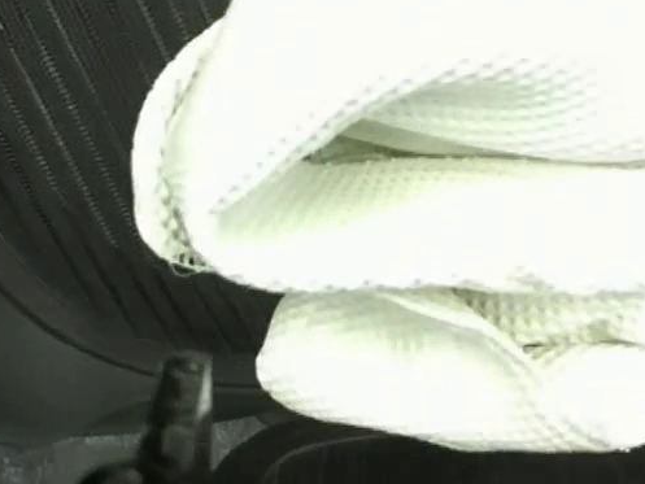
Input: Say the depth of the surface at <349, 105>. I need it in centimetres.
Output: I'd estimate 25.9 cm.
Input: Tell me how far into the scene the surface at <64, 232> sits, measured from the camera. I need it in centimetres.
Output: 37.2 cm.
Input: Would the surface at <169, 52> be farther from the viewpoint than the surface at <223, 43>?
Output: yes
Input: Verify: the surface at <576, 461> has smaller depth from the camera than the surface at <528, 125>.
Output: no
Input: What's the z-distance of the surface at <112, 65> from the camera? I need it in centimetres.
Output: Roughly 34.8 cm.
